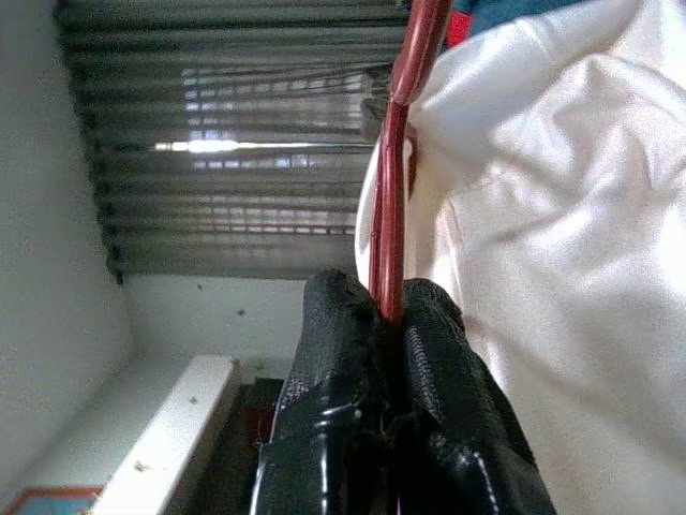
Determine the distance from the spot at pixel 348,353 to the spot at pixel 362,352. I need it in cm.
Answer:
0.2 cm
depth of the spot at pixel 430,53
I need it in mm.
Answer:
87 mm
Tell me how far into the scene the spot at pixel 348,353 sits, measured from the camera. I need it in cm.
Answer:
6.4 cm
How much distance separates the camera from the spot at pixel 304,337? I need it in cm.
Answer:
7.0 cm
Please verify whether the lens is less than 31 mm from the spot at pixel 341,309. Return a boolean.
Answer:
false
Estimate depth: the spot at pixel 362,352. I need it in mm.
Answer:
64 mm
